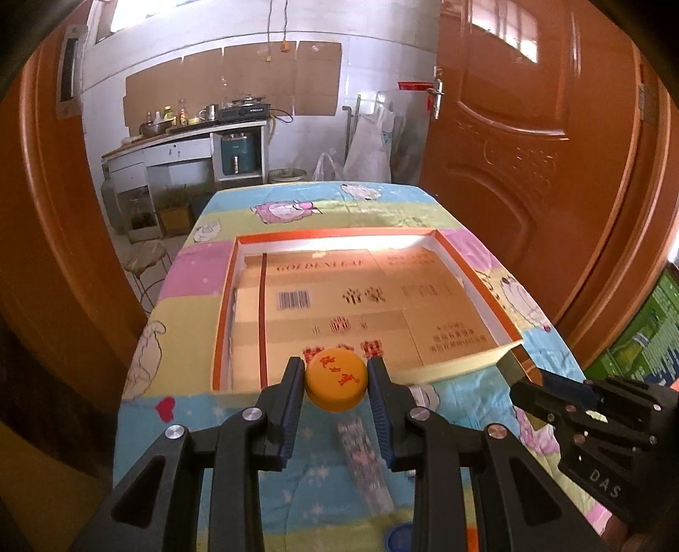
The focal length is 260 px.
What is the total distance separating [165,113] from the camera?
1.297 metres

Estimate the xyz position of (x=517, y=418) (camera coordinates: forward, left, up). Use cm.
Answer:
(18.8, -17.6, -11.9)

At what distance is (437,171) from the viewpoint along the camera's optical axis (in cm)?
90.8

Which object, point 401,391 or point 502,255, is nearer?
point 401,391

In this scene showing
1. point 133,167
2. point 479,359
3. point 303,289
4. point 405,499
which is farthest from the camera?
point 133,167

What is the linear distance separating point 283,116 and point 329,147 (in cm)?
44.0

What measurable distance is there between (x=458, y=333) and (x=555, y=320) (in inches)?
18.98

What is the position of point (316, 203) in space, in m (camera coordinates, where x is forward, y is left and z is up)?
(0.501, 0.042, 0.189)

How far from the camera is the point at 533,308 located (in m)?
0.312

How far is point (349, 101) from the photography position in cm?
163.0

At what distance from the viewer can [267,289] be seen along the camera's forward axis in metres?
0.286

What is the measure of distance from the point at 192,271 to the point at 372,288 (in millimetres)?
241

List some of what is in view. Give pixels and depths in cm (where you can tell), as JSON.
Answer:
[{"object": "shallow open box", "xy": [463, 365], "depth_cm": 21.3}, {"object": "blurred clear wrapper", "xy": [365, 463]}, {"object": "round orange cap", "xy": [336, 384], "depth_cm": 11.1}, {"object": "kitchen counter", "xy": [187, 134], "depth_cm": 113.5}]

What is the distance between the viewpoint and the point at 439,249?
369mm

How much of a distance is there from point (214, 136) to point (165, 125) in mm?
401

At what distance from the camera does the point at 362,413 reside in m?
0.199

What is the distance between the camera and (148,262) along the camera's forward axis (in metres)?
0.949

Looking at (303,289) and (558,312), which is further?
(558,312)
